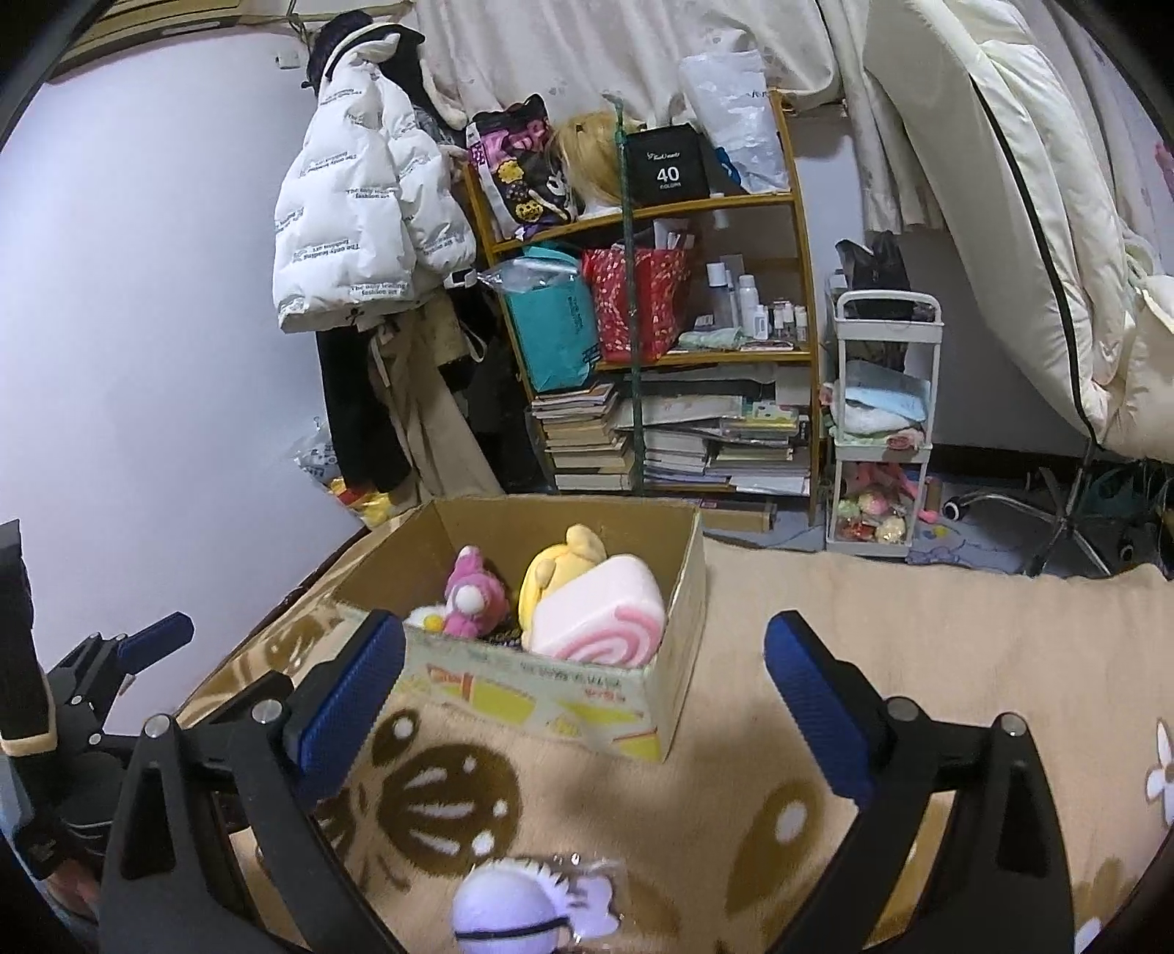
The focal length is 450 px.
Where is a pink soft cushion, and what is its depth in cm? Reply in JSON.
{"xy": [605, 617], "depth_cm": 22.5}
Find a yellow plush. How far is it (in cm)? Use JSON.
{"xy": [564, 561], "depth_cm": 32.6}
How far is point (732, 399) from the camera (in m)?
0.982
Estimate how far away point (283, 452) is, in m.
1.075
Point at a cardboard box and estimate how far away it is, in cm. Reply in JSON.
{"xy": [613, 710], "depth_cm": 22.5}
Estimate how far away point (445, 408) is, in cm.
109.9
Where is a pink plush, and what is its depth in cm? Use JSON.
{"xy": [475, 594], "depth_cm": 30.9}
